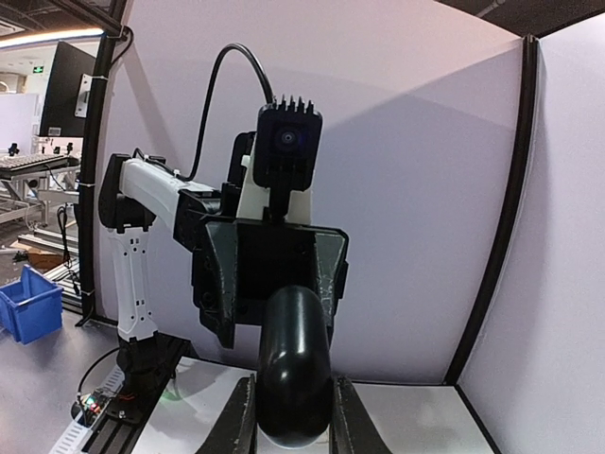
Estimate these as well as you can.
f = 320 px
Prompt: Guess how far point x=418, y=285 is from the lens. [inches]
Response: 28.4 inches

Prompt: the camera and point x=252, y=263 less than 20 inches apart? (Y/N)
Response: Y

Prompt: distance point x=252, y=263 and point x=188, y=335
[inches]
Response: 25.7 inches

Prompt: So how far away from us is point x=188, y=335 in this picture? [inches]
Response: 29.8 inches

Prompt: Measure the straight-line distance from point x=522, y=332 to point x=443, y=165. [inches]
Response: 16.4 inches

